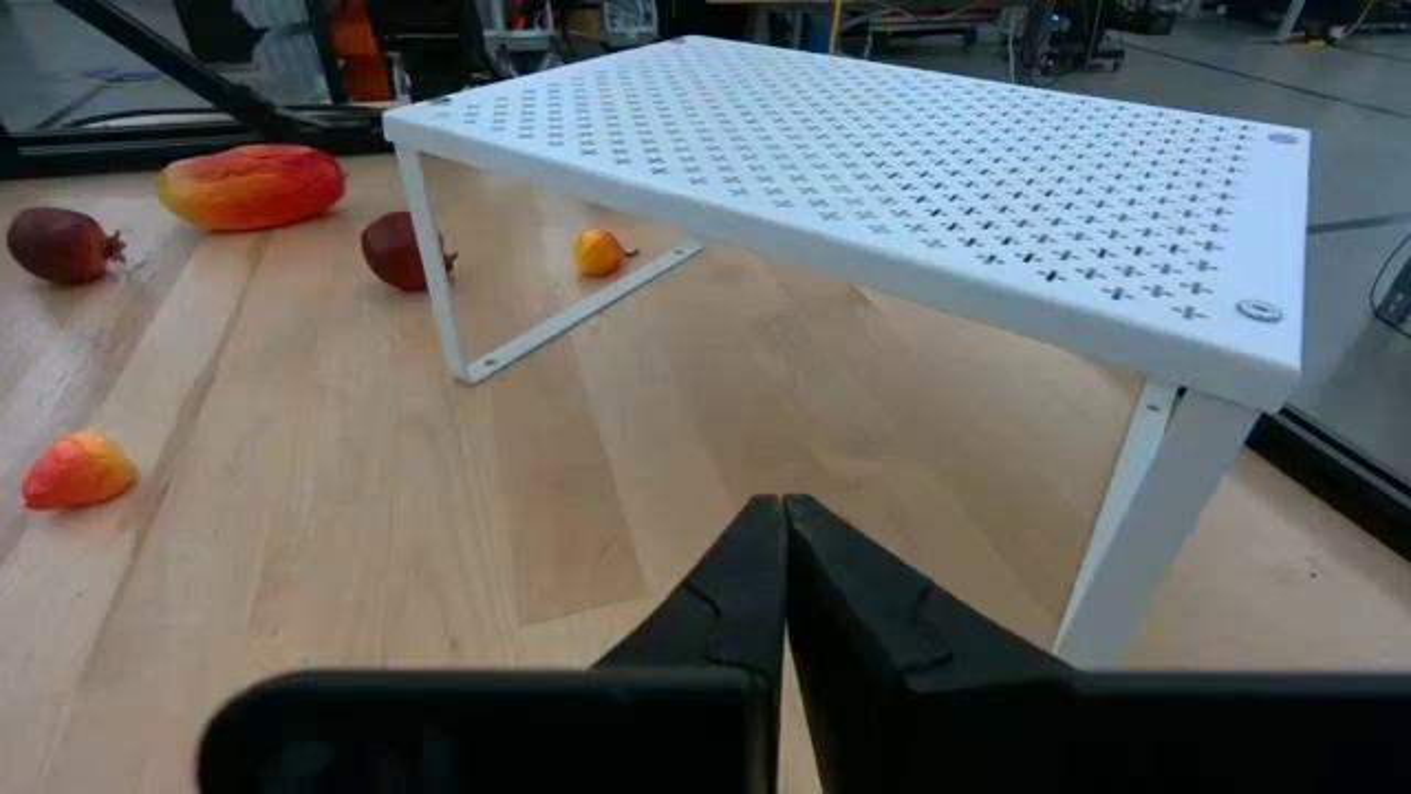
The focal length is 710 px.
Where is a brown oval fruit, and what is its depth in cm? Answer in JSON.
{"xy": [60, 243], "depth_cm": 43.4}
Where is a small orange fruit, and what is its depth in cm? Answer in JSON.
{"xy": [600, 254], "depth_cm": 46.5}
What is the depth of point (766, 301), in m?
0.450
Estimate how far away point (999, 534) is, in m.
0.296
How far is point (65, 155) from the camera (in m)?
0.600
